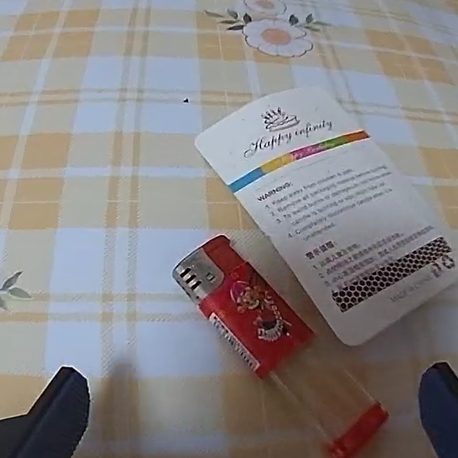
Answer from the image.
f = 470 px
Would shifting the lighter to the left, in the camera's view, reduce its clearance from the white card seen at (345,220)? no
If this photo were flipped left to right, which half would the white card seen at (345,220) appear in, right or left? left
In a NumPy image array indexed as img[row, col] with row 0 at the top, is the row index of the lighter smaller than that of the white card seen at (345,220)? no
